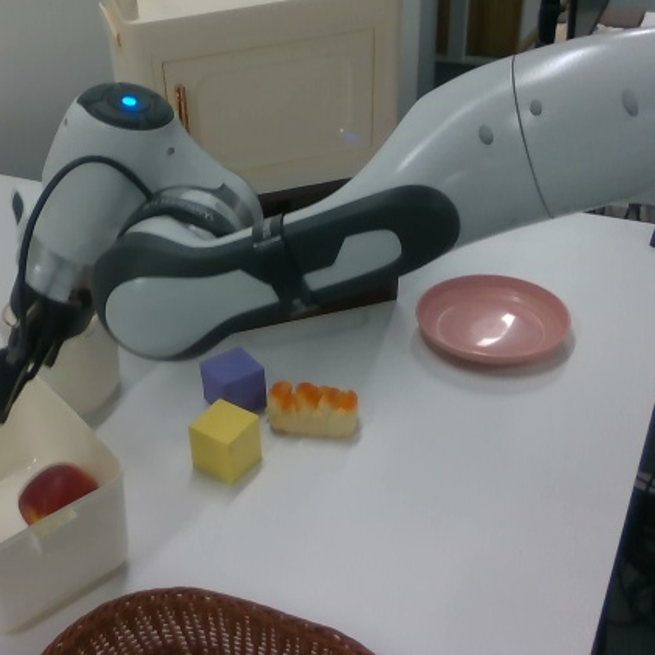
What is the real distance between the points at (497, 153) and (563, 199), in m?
0.05
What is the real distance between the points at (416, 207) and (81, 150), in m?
0.25
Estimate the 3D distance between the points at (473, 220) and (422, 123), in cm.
6.9
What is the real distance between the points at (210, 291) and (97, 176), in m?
0.13
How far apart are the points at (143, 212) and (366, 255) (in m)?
0.18
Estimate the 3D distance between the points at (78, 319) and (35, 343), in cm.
4.6
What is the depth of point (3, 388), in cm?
81.4
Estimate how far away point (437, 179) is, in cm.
58.1
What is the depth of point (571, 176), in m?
0.57
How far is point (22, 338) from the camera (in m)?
0.82
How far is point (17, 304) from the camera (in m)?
0.81
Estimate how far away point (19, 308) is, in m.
0.81
